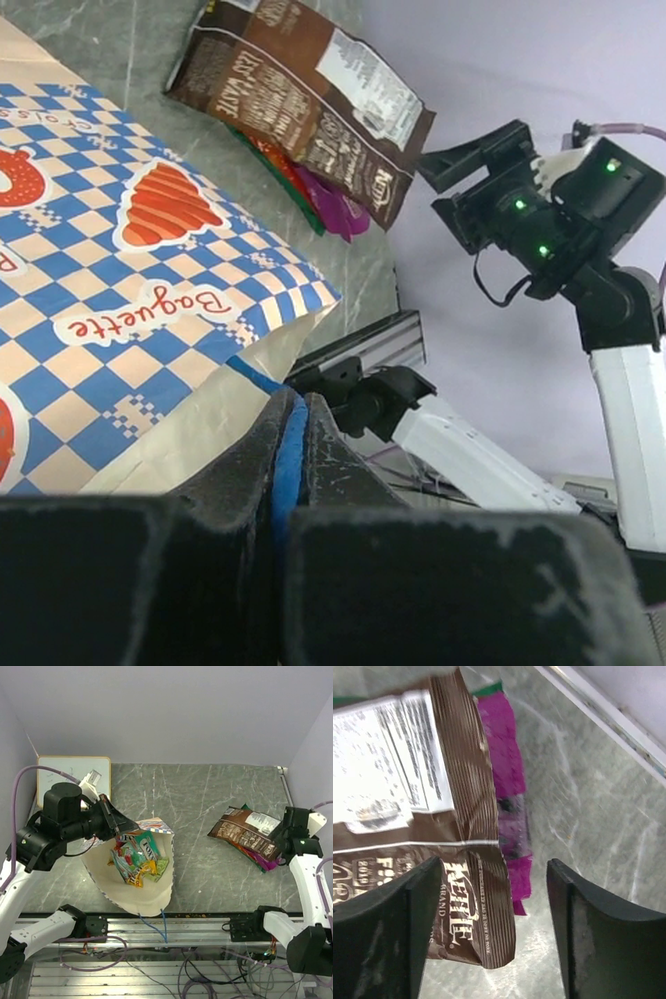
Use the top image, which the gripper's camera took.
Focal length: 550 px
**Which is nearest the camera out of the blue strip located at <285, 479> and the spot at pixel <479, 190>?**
The blue strip located at <285, 479>.

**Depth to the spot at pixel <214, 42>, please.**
51.7 centimeters.

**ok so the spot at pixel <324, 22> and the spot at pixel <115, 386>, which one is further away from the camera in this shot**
The spot at pixel <324, 22>.

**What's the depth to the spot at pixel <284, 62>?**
54.6 centimeters.

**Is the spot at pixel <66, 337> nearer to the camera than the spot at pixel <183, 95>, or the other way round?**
The spot at pixel <66, 337>.

